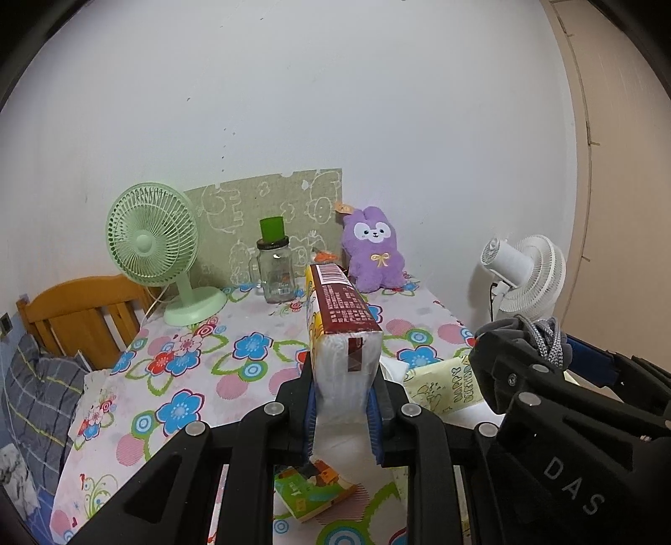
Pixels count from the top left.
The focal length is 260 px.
Q: the depth at the green fan in cm?
A: The depth is 38.5 centimetres.
Q: Not the pixel distance, the real one: how far is pixel (417, 315) from pixel (143, 157) in cm?
A: Close to 79.2 centimetres.
Q: Which object lies further away from the lens, the flowered table located at (188, 377) or pixel (444, 101)?
A: Pixel (444, 101) is farther.
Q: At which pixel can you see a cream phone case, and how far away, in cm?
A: I don't see a cream phone case.
